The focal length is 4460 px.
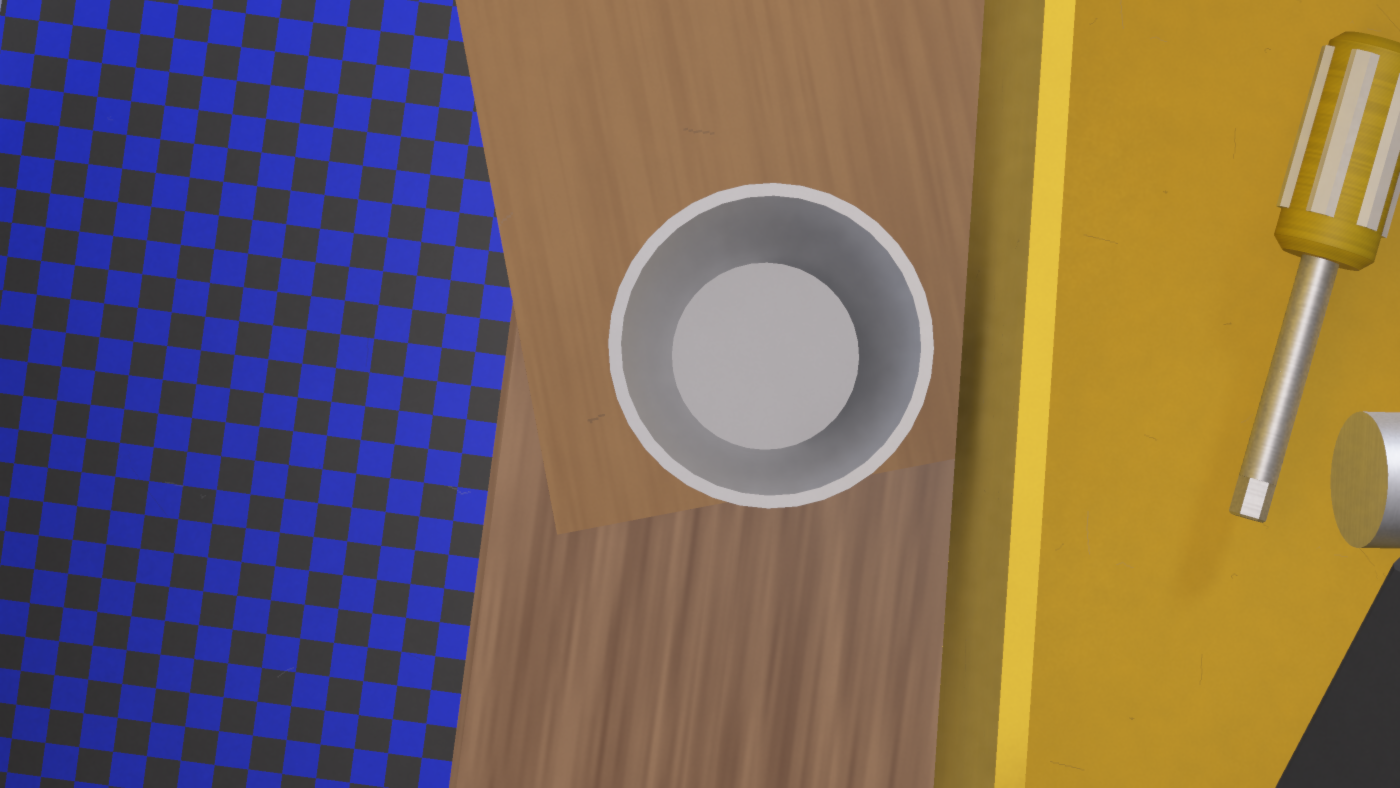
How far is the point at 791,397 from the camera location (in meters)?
1.145

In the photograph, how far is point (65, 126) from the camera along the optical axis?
1927mm

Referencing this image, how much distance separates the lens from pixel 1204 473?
1.146m

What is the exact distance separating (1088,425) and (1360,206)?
9.0 cm

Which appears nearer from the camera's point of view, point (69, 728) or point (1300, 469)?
point (1300, 469)

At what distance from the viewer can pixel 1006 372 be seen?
97.4cm

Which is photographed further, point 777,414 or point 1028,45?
point 777,414

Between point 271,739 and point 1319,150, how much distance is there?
89.3 cm

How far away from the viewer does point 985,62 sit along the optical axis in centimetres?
112.9

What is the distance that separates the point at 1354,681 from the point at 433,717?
106.1 centimetres

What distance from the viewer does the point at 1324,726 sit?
89.5 cm

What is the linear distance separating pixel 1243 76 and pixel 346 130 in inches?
32.80

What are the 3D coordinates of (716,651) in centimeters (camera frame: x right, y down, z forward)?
(0.4, 6.6, 114.8)

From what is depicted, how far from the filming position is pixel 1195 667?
3.756ft

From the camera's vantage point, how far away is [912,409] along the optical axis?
1.058 meters

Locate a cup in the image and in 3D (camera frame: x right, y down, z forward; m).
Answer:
(771, 345), at (0.018, -0.012, 1.145)

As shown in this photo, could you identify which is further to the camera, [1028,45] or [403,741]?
[403,741]

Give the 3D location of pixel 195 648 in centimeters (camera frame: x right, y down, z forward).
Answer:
(-21.7, 11.0, 192.3)
